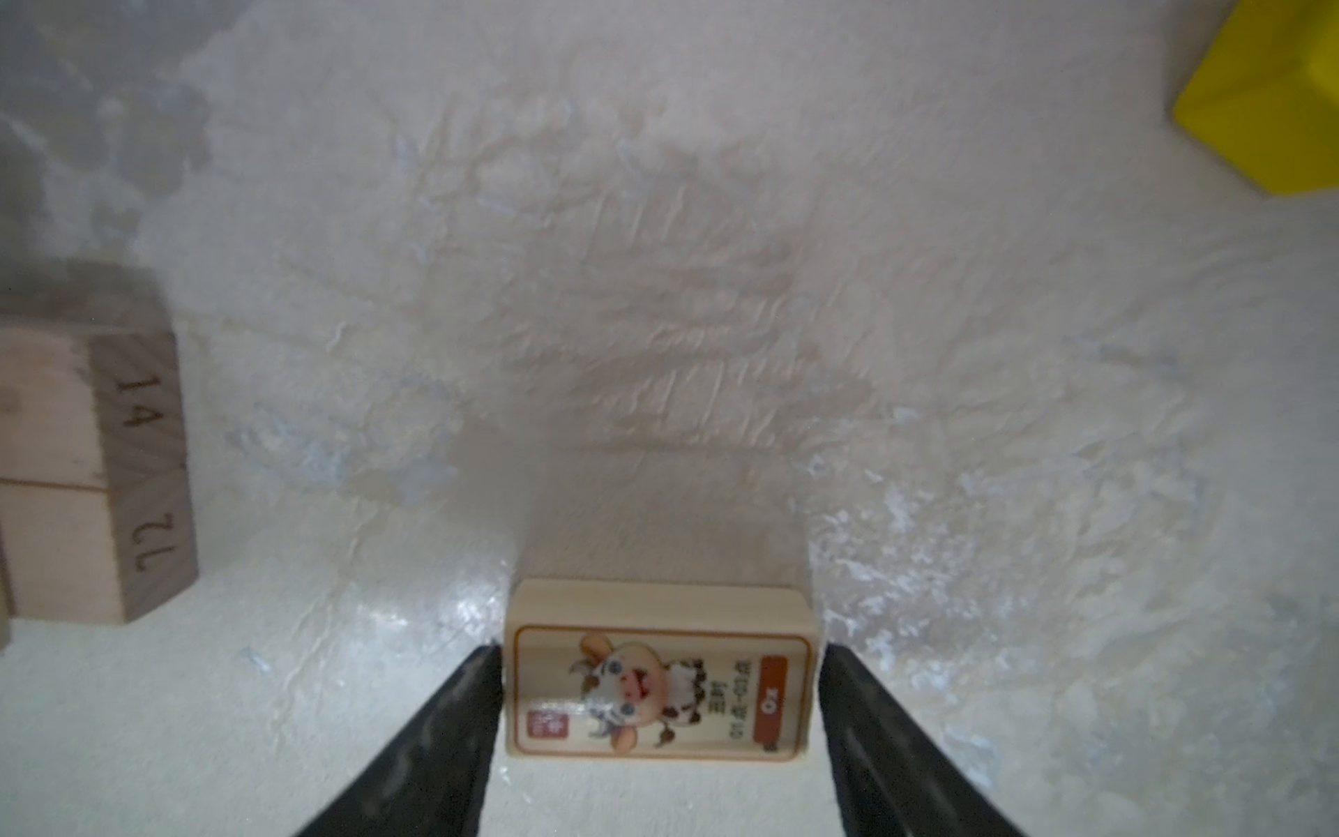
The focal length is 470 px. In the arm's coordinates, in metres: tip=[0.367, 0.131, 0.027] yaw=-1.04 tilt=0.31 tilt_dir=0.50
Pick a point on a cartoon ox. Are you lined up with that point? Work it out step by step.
Cartoon ox: pixel (634, 690)
Going straight down, the gripper lands at: (656, 681)
Offset right in the image ≈ -0.004 m
Offset up in the image ≈ 0.003 m
Image right, in the arm's axes = (cos(yaw), sin(yaw)) = (cos(-1.04), sin(-1.04)) = (0.506, -0.862)
Image up, in the arm's axes = (-sin(yaw), cos(yaw)) = (0.862, 0.506)
Move = offset right × image right + offset up × image up = -0.004 × (0.506, -0.862) + 0.003 × (0.862, 0.506) = (0.001, 0.005) m
New position = tip + move = (0.367, 0.131) + (0.001, 0.005) = (0.368, 0.136) m
Length of the move = √(0.001² + 0.005²) = 0.005 m
Lined up (within 0.02 m)? 0.005 < 0.02, so yes
